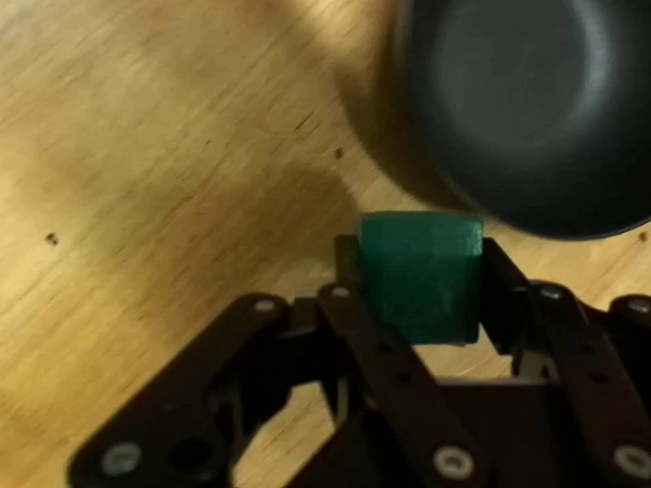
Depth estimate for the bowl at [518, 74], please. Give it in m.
Along the camera's viewing axis, the bowl at [518, 74] is 0.223 metres out.
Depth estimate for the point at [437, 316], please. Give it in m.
Along the camera's viewing axis, the point at [437, 316] is 0.144 metres out.
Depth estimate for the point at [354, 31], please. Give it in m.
Along the camera's viewing axis, the point at [354, 31] is 0.221 metres out.
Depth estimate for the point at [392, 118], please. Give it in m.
Along the camera's viewing axis, the point at [392, 118] is 0.229 metres out.
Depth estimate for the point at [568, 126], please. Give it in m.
Along the camera's viewing axis, the point at [568, 126] is 0.229 metres out.
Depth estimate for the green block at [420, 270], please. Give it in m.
Along the camera's viewing axis, the green block at [420, 270] is 0.142 metres out.
